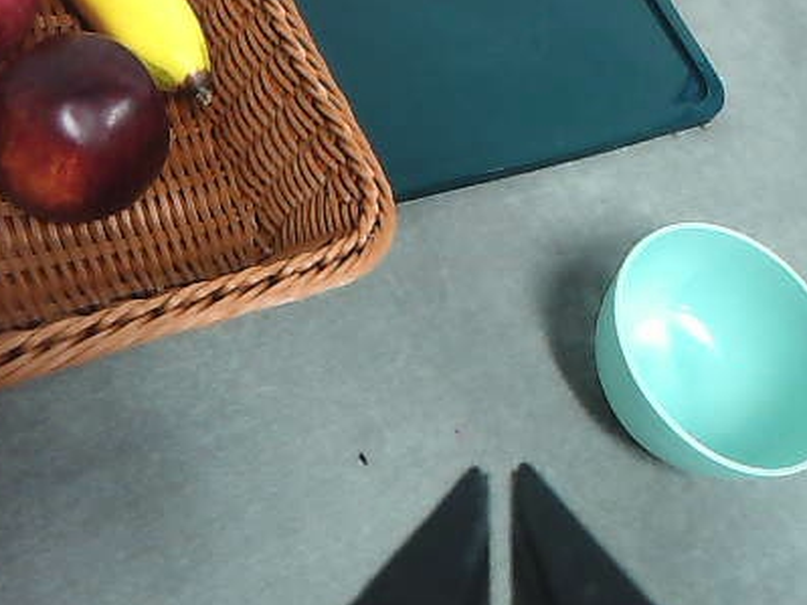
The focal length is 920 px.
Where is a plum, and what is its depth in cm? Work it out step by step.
Pixel: (73, 122)
Edges: (8, 197), (142, 63)
Span in pixels = sqrt((142 - 8)^2 + (197 - 63)^2) = 190 px
Real span ≈ 6.6 cm
Depth = focal length * real span / span in pixels = 920 * 6.6 / 190 = 32.0 cm
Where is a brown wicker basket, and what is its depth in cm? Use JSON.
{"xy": [276, 173], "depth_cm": 38.0}
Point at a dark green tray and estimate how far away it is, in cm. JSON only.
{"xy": [478, 37], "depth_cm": 50.2}
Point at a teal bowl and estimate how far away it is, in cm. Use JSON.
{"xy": [725, 351], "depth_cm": 46.0}
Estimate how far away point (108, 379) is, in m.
0.341
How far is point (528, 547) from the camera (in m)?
0.098
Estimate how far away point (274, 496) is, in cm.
34.6
